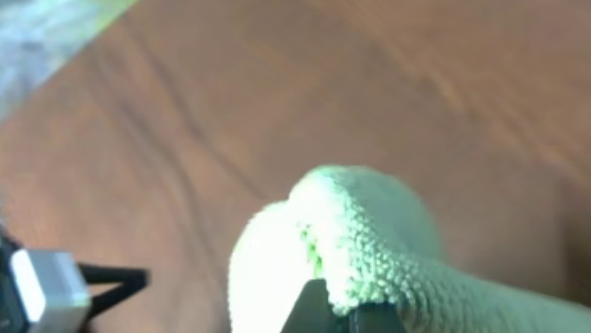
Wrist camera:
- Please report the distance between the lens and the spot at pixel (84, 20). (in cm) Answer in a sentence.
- The spot at pixel (84, 20) is at a depth of 96 cm.
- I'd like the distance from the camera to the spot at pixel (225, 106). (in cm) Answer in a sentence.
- From where the picture was taken, the spot at pixel (225, 106) is about 60 cm away.
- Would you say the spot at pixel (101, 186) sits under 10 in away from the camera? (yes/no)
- no
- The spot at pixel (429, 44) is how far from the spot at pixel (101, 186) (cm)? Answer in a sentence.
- In the real scene, the spot at pixel (101, 186) and the spot at pixel (429, 44) are separated by 40 cm, point to point.
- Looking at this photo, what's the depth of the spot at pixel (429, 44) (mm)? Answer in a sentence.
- The estimated depth of the spot at pixel (429, 44) from the camera is 506 mm.
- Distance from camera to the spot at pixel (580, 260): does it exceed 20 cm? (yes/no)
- yes
